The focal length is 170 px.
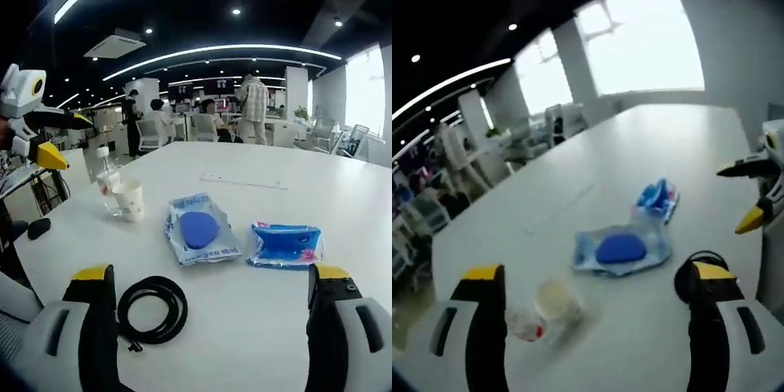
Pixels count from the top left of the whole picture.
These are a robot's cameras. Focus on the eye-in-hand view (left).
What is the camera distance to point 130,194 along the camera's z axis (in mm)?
363

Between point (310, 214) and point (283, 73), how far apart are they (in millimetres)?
6497

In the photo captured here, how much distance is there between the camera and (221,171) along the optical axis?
632 millimetres

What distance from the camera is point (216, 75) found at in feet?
16.678

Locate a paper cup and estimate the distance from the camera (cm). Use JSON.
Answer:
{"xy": [131, 200], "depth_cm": 36.8}

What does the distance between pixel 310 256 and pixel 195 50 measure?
4.708 m

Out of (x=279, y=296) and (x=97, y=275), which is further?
(x=279, y=296)

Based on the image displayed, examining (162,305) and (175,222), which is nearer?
(162,305)

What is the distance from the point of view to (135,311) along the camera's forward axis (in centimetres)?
19.9

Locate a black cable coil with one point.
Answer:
(153, 309)

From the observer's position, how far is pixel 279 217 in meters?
0.365

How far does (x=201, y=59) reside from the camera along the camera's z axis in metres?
4.107

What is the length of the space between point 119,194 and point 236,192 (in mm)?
318

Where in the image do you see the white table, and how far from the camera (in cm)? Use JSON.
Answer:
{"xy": [330, 191], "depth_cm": 43.7}

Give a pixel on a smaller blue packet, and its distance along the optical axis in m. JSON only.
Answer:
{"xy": [285, 243], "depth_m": 0.261}

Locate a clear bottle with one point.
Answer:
[106,180]

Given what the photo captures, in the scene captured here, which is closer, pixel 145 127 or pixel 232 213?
pixel 232 213

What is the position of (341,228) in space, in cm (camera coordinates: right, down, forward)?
(33.5, 8.0, 28.8)

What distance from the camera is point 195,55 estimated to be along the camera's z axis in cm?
384.8

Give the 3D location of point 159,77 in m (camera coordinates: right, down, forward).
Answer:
(-1.498, -4.488, 5.379)

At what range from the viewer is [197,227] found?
0.346m

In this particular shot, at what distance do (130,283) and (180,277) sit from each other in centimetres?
8.6
